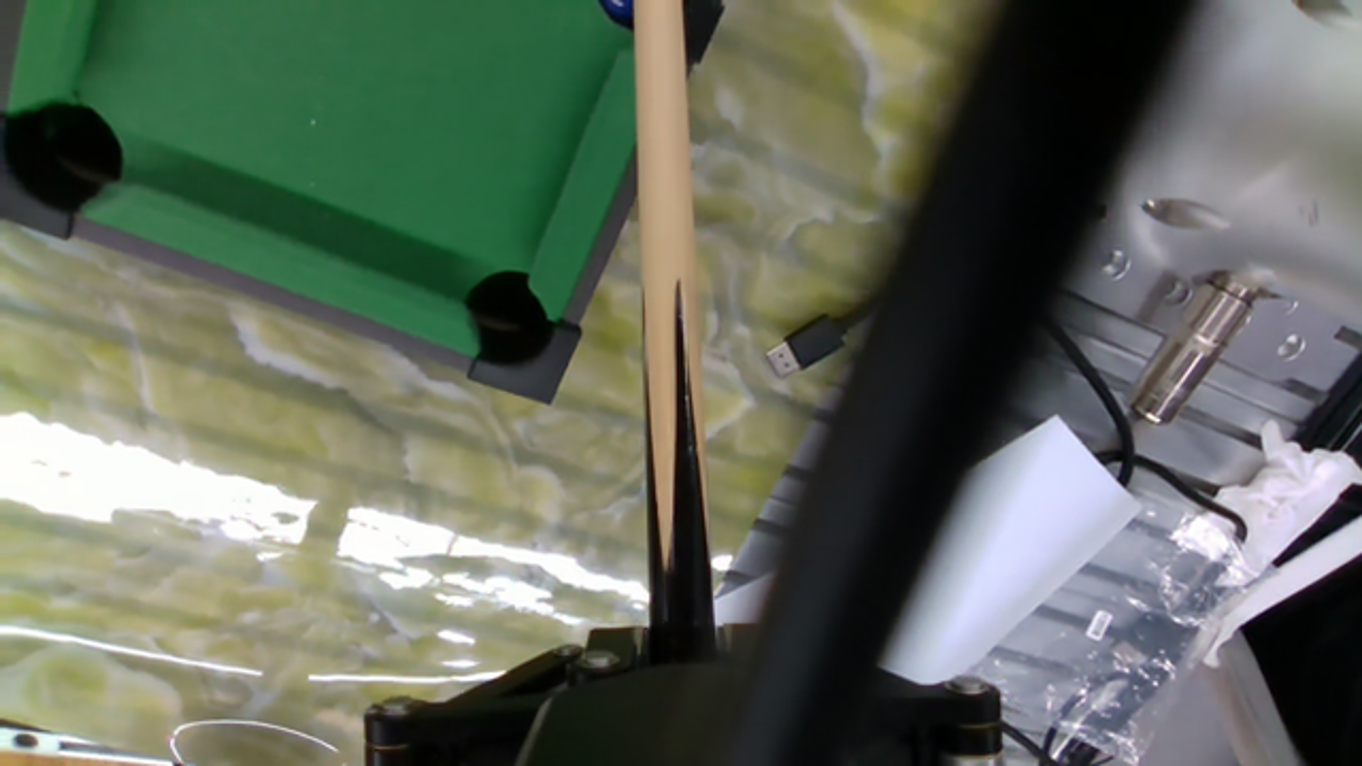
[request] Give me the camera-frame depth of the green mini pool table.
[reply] 17.3 inches
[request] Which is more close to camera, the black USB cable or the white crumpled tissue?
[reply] the black USB cable
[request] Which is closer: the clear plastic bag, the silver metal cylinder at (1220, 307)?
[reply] the silver metal cylinder
